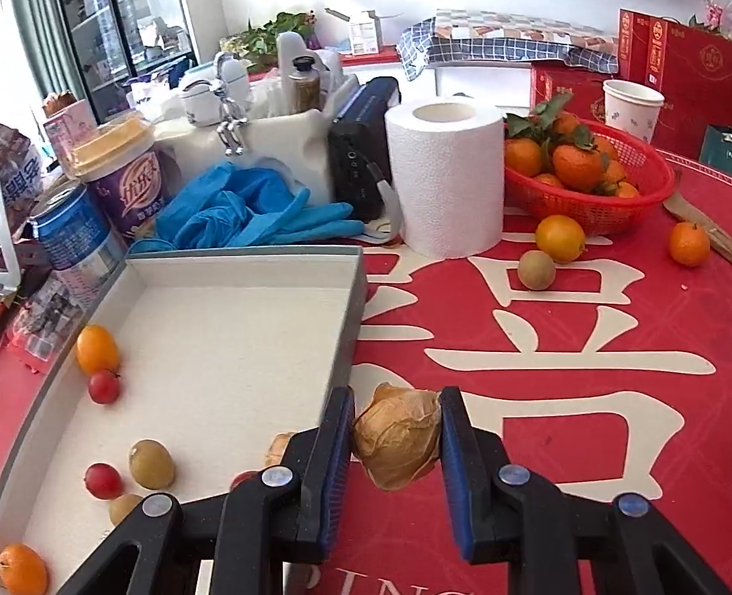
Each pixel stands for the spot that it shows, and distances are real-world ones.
The spot at pixel (127, 30) from the spot at pixel (183, 141), distance? No need to be exact. Write numbers in words.
Answer: Two hundred nine centimetres.
The spot at pixel (501, 548) from the spot at pixel (573, 362), distance? No need to be exact. Write numbers in words.
Answer: Seventeen centimetres.
The spot at pixel (105, 363) from the spot at pixel (147, 233), distance? No need to be exact. Write numbers in words.
Answer: Thirteen centimetres.
Which is more close to camera, the spot at pixel (501, 548) or the spot at pixel (127, 30)?
Answer: The spot at pixel (501, 548).
Depth to the spot at pixel (105, 363), please. No need to be exact. Write numbers in words.
Answer: Twenty-four centimetres.
Is the spot at pixel (573, 362) in excess of 40 centimetres from the lens? Return a boolean.
Answer: False
Quick one: the spot at pixel (183, 141) nearer the lens than the spot at pixel (608, 451)? Return a boolean.
Answer: False
Check: the spot at pixel (147, 233) nearer than 21 centimetres to camera? Return a boolean.
Answer: False
